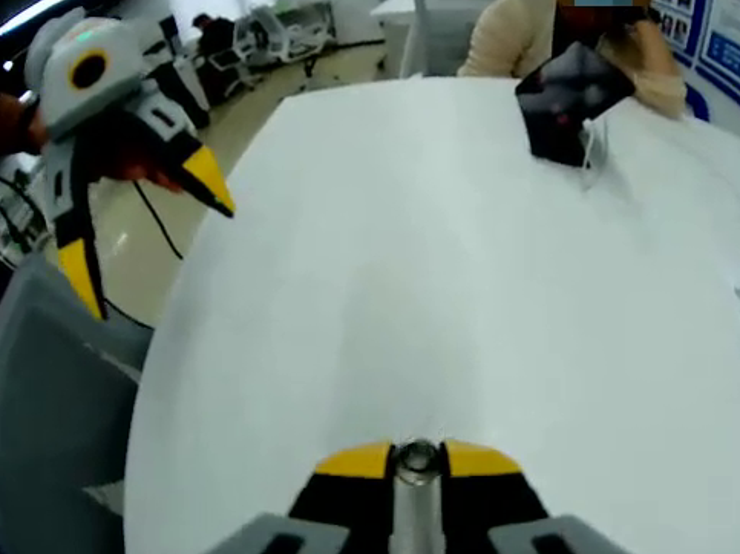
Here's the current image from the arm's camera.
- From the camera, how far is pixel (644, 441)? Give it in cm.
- approx. 13.0 centimetres
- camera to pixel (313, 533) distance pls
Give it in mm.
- approx. 51 millimetres
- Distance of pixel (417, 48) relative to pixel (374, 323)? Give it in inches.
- approx. 71.4 inches
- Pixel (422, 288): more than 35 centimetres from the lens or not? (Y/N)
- N
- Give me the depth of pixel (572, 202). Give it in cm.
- approx. 26.1 centimetres
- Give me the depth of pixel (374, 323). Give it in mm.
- approx. 224 millimetres
